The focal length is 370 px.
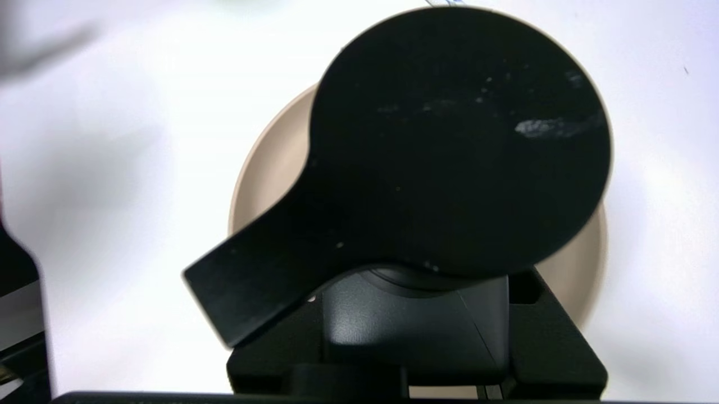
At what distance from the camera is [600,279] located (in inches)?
7.94

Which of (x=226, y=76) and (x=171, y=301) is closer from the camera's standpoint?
(x=171, y=301)

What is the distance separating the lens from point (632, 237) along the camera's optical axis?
24.0 centimetres

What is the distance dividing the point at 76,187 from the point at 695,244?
445 millimetres

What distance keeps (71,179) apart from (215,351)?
18.6 cm

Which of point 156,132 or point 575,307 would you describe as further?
point 156,132

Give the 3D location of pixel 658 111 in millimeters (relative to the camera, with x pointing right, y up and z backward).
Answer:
(222, 71, -272)

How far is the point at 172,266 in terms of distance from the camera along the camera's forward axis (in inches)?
10.12

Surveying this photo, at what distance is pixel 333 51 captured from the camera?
31.1 centimetres

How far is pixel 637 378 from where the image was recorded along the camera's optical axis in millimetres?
211

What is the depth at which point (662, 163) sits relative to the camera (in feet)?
0.84

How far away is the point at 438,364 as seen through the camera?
0.07 m

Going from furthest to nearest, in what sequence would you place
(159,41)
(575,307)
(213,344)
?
(159,41), (213,344), (575,307)

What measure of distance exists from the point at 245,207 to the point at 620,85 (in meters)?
0.30

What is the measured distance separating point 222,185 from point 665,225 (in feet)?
1.02

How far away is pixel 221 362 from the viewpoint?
0.23 meters

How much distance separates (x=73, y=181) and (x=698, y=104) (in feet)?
1.58

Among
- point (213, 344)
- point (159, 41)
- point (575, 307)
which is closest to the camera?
point (575, 307)

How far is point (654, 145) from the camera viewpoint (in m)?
0.26

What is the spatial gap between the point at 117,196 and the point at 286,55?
0.580 feet

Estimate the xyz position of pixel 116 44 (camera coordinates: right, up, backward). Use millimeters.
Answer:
(-225, 149, -332)

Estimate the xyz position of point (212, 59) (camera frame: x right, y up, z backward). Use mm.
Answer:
(-131, 129, -318)

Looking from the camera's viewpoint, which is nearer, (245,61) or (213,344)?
(213,344)
